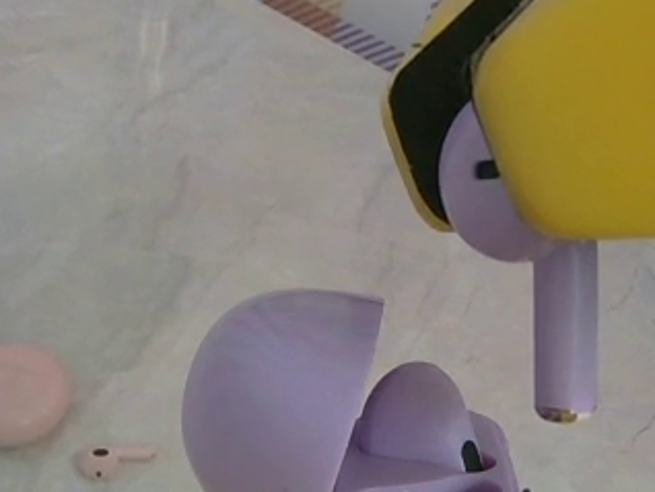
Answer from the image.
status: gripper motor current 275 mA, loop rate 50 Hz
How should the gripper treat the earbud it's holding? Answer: Keep a light, steady squeeze on the rounded head so it doesn't slip or get scuffed.
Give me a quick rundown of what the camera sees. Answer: A yellow gripper with dark pads is holding a lavender earbud by its head, stem pointing down. Below it is an open lavender case with another earbud sitting in it. Off to the left on the pale marbled surface are a small pink earbud and a rounded pink object, partly out of frame.
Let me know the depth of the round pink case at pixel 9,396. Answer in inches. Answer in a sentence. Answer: By my estimate, the round pink case at pixel 9,396 is 15 inches from the camera.
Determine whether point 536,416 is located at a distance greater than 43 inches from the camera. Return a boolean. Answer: False
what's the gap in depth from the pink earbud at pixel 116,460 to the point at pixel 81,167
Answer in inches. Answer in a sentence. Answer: The point at pixel 81,167 sits deeper in the scene than the pink earbud at pixel 116,460, by 6 inches.
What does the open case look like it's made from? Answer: It looks like smooth, hard lavender plastic.
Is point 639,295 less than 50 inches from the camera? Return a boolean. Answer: True
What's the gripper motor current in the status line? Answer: 275 mA
